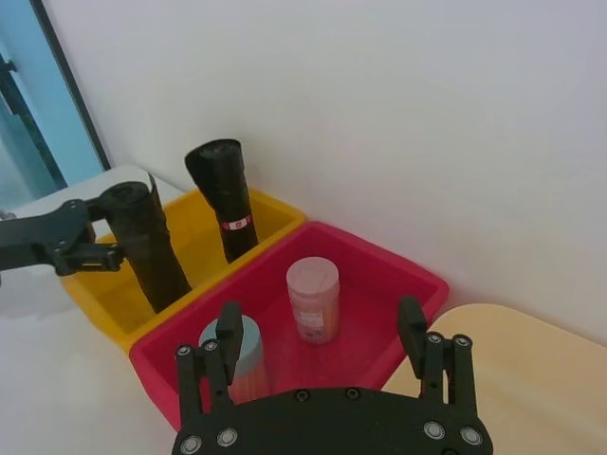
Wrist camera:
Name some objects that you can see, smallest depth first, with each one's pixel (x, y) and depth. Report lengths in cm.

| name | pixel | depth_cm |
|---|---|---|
| pink lidded jar | [250, 381] | 30.1 |
| beige plastic tray | [542, 387] | 31.2 |
| pink lidded jar | [313, 283] | 34.0 |
| red plastic bin | [367, 349] | 37.0 |
| yellow plastic bin | [116, 303] | 45.2 |

